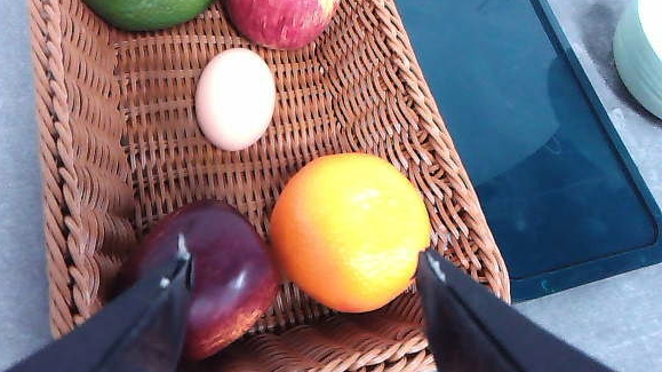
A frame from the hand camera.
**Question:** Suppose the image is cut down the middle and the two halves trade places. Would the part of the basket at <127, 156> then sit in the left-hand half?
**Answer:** no

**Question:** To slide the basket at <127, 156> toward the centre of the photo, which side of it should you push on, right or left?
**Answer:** left

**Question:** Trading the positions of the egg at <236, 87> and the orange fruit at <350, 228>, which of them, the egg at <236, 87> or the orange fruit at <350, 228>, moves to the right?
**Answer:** the egg

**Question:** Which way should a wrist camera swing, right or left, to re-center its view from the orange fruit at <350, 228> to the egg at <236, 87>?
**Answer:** left

